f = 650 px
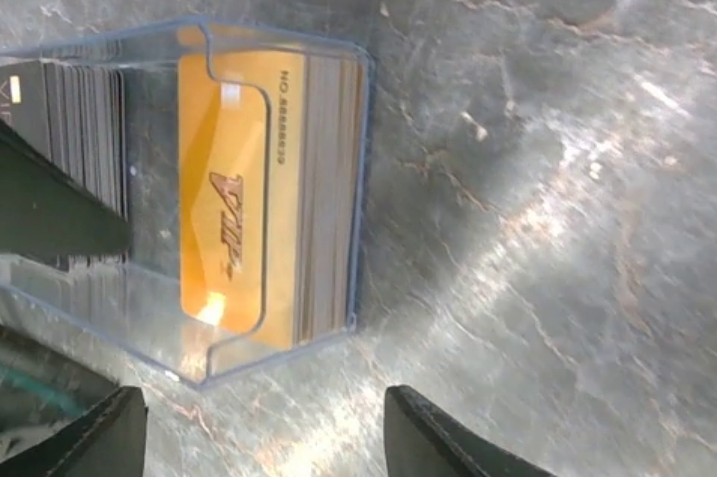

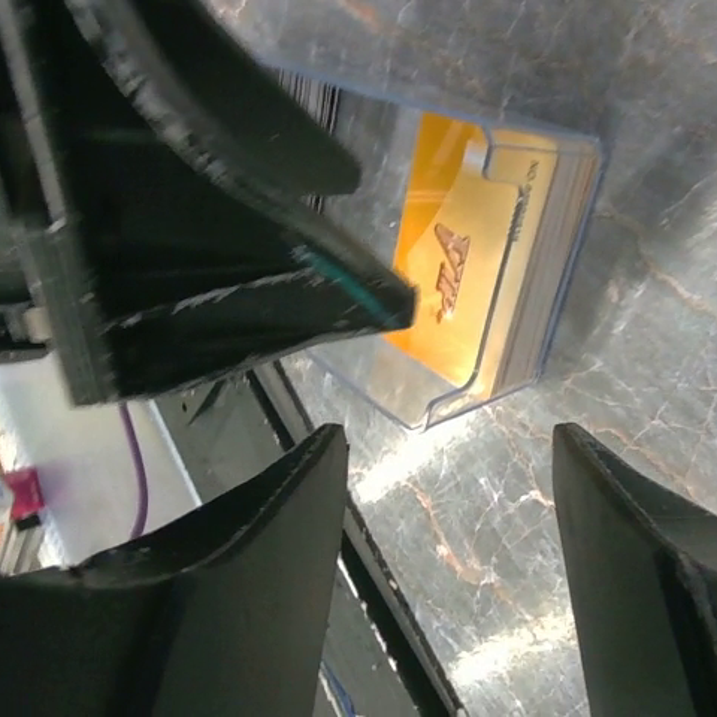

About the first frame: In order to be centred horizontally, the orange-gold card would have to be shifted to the right.
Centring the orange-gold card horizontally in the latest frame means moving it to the left.
